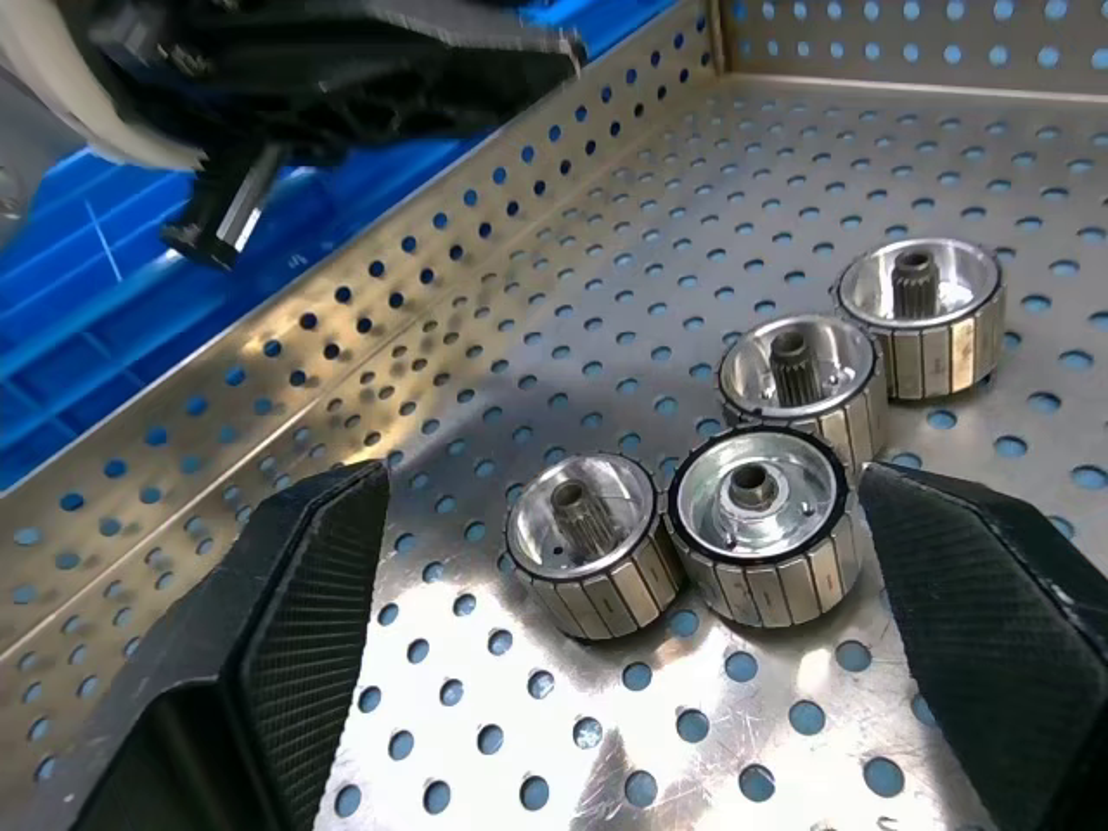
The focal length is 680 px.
A point one quarter of the way from the faceted silver roller at (591, 549) toward the small shiny ribbed metal roller at (764, 527) lies on which side of the faceted silver roller at (591, 549), left or right? right
Which direction, right or left as seen in the image, should the faceted silver roller at (591, 549) be nudged to get it closer to the small shiny ribbed metal roller at (764, 527)? right
